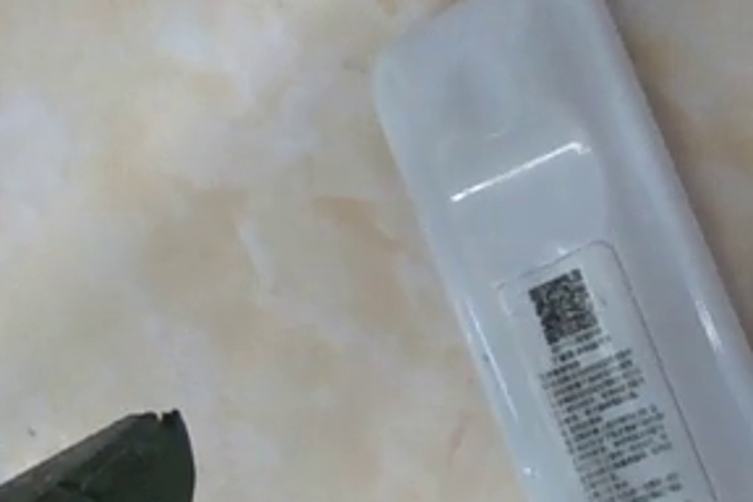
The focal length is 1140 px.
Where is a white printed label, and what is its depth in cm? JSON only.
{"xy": [579, 317], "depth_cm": 20.2}
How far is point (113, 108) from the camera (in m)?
0.264
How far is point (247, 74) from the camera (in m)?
0.251
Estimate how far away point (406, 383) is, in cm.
23.8
